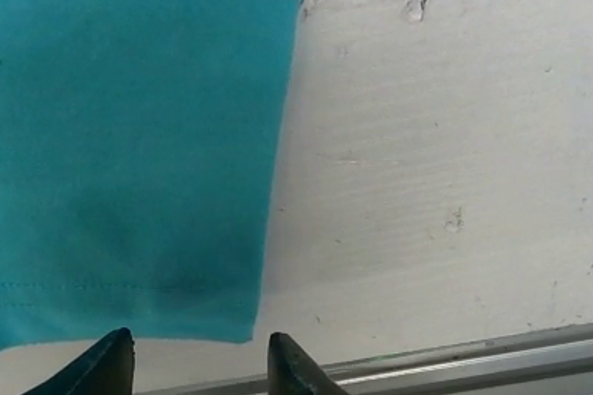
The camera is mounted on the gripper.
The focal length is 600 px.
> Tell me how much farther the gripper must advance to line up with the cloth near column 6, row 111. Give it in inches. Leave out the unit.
0.8
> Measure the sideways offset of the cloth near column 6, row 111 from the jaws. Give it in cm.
3.8 to the left
